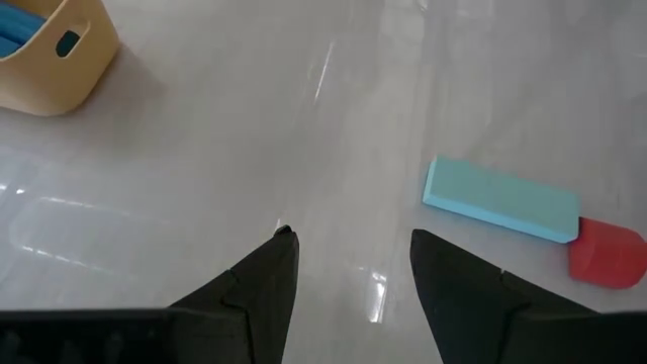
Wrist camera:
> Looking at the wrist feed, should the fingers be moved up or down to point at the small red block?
Down.
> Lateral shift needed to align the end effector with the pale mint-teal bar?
Right by 96 mm.
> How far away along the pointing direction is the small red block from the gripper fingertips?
63 mm.
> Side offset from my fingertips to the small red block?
Right by 148 mm.
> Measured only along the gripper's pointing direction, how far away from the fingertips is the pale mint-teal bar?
87 mm.
